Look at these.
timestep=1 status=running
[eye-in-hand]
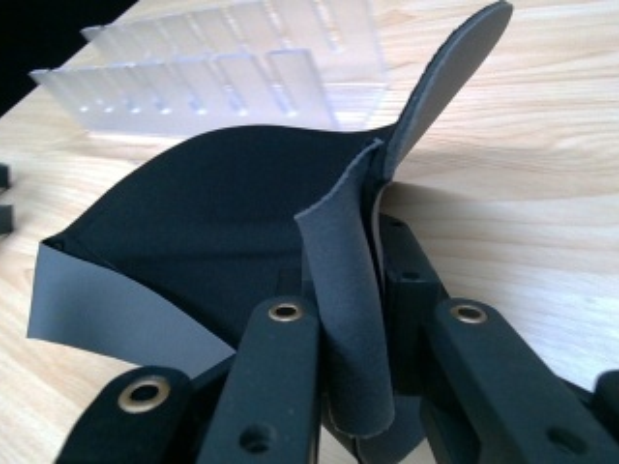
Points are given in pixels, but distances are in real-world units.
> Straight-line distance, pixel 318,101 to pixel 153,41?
Approx. 20.1 centimetres
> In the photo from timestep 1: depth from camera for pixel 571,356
Approx. 14.0 centimetres
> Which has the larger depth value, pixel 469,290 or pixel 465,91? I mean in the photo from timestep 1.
Pixel 465,91
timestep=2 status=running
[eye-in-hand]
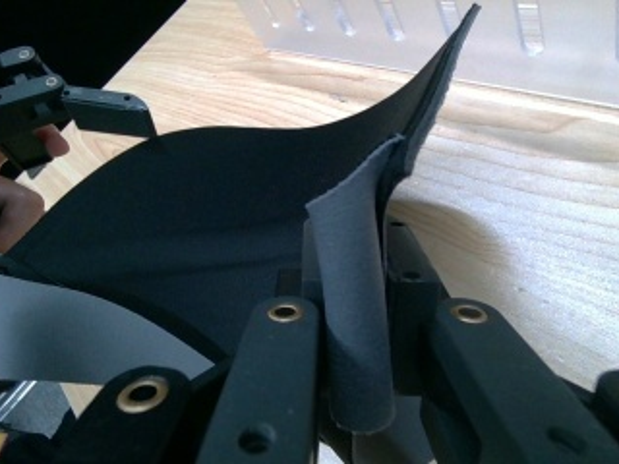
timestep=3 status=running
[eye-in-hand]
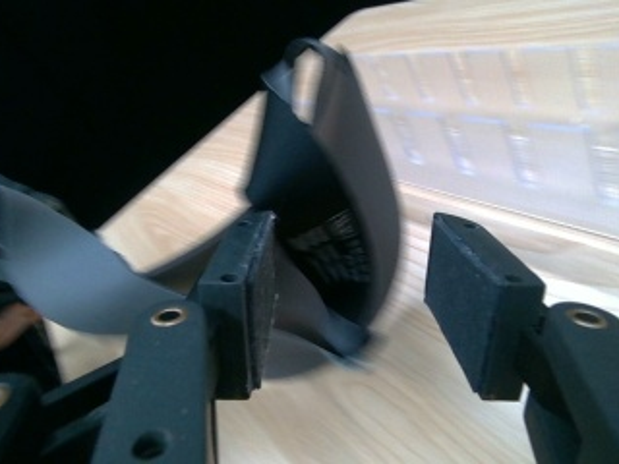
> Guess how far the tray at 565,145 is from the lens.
Approx. 18.1 centimetres
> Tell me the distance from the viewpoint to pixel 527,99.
Approx. 25.3 centimetres
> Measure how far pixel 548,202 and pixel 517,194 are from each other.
Approx. 1.7 centimetres
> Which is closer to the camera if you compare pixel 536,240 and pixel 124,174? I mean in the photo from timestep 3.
Pixel 536,240
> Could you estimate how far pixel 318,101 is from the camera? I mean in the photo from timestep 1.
Approx. 22.2 centimetres
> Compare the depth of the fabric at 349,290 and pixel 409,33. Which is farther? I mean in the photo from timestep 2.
Pixel 409,33
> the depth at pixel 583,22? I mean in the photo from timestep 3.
Approx. 34.3 centimetres
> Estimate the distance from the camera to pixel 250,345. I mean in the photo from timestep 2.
Approx. 6.7 centimetres
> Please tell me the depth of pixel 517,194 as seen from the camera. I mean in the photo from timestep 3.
Approx. 22.7 centimetres
